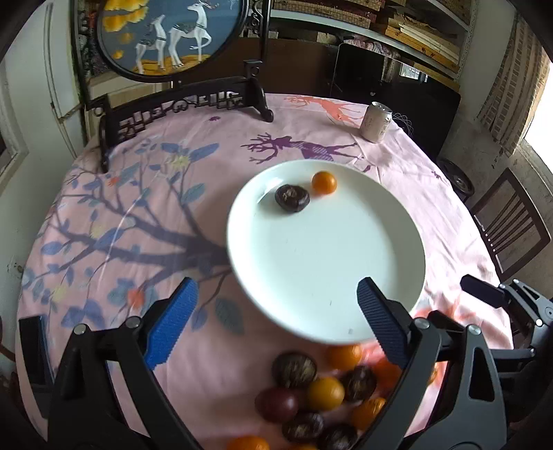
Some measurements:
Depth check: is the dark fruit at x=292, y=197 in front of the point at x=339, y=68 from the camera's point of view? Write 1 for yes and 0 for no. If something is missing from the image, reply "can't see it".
1
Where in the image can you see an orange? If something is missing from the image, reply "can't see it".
x=324, y=182
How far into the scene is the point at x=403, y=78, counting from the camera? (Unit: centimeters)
175.5
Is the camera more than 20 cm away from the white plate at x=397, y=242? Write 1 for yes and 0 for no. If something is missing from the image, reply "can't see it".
1
